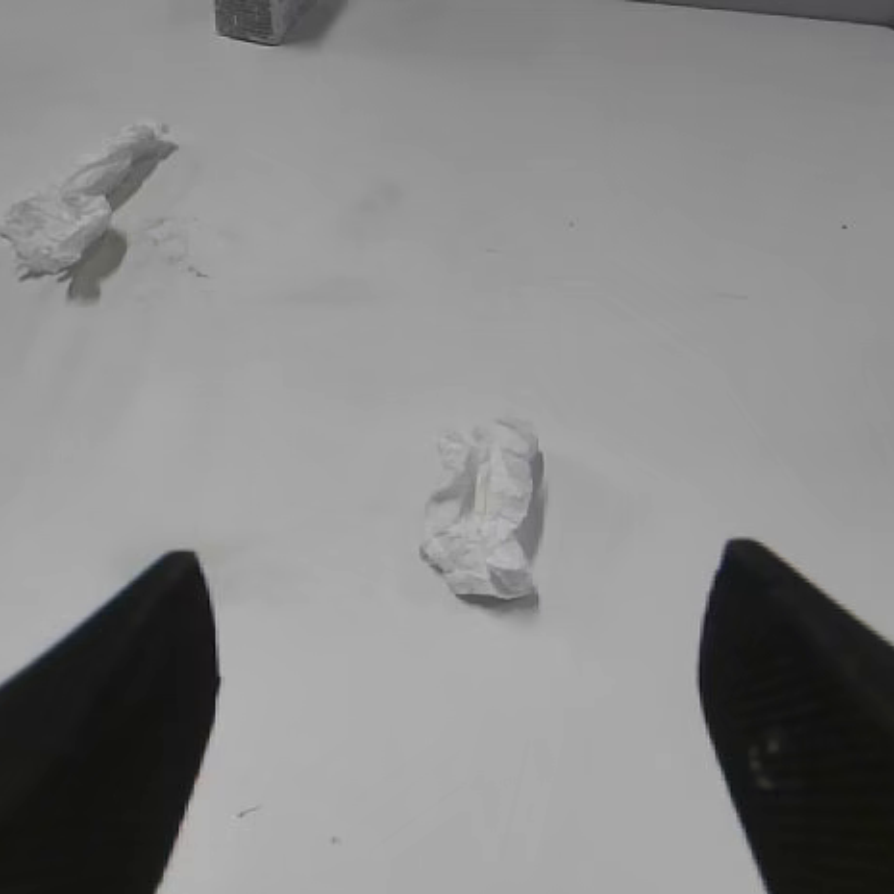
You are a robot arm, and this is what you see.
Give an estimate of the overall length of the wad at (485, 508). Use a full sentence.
The true length of the wad at (485, 508), not its pixel size, is 72 mm.
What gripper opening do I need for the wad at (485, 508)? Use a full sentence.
The real width of the wad at (485, 508) is roughly 44 mm.
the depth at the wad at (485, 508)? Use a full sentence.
The scene depth at the wad at (485, 508) is 374 mm.
